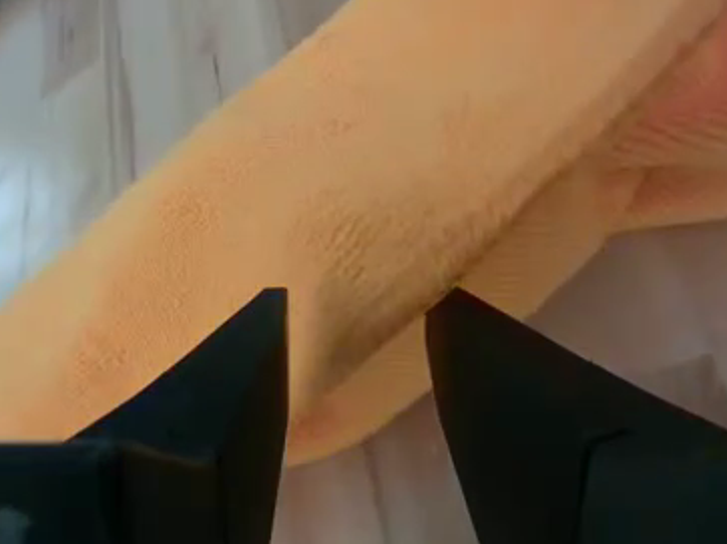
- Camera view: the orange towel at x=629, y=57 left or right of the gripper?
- The answer is right.
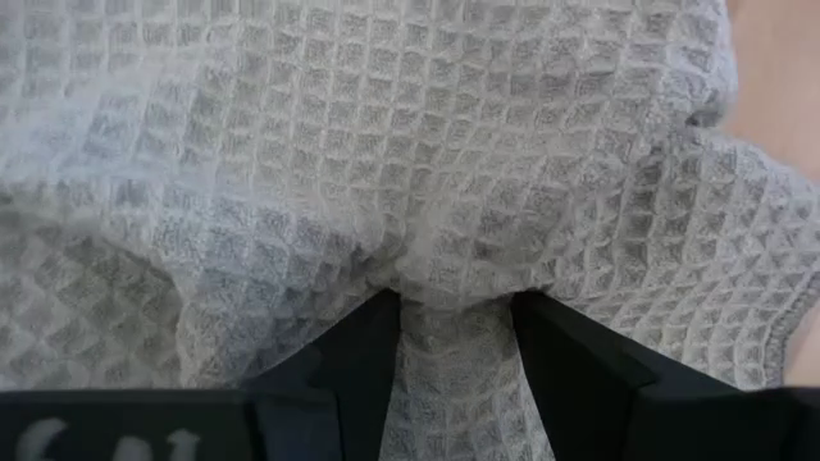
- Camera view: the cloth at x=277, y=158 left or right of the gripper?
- The answer is left.
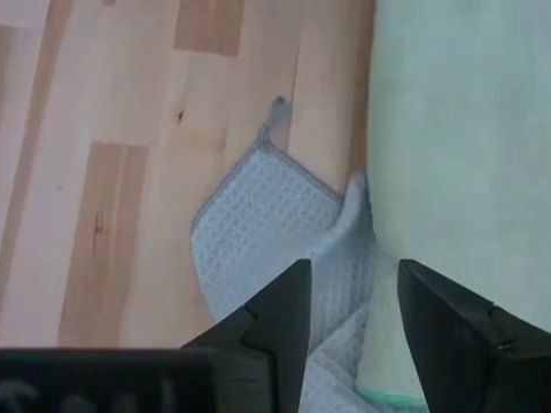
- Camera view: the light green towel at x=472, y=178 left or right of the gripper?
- The answer is right.
